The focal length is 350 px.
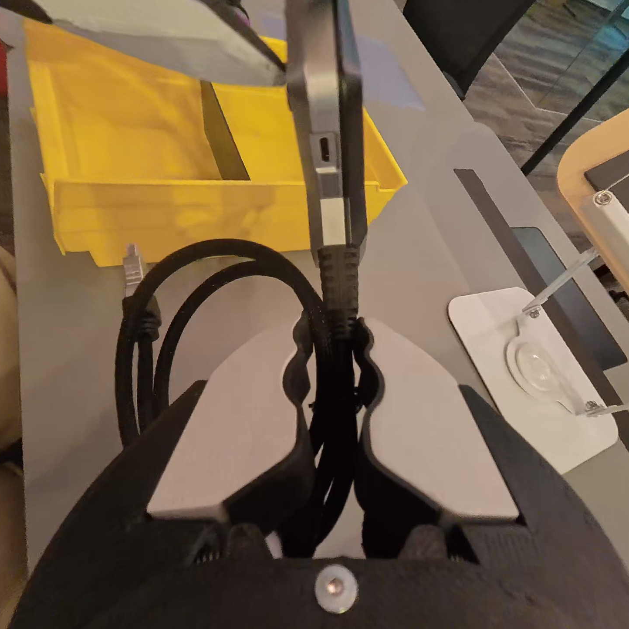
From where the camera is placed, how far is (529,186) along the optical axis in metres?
0.654

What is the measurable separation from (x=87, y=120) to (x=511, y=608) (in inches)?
19.89

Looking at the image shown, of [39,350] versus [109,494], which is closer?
[109,494]

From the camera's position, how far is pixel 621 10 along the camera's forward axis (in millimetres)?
4452

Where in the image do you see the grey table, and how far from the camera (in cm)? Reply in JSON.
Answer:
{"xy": [437, 210], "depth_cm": 52.8}

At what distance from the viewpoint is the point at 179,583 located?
0.047m

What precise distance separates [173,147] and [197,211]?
179 millimetres

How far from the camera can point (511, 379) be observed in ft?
1.278

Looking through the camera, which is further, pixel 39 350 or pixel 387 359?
pixel 39 350

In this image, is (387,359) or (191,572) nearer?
(191,572)

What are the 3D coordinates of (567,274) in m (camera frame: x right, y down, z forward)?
(0.268, -0.039, 0.358)

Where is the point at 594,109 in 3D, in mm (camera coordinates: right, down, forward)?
(2658, -1896, 3353)

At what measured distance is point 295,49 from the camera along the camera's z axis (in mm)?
92

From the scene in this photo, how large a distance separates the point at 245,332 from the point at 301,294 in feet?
0.692

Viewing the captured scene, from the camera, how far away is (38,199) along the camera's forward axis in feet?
1.126

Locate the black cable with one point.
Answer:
(338, 291)

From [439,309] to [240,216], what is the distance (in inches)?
9.91

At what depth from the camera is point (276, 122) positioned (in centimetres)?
48.3

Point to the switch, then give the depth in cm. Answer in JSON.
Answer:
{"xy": [326, 110], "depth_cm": 9.4}

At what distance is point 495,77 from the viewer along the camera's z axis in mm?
2903

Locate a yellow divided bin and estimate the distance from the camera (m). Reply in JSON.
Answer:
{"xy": [134, 164], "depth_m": 0.396}
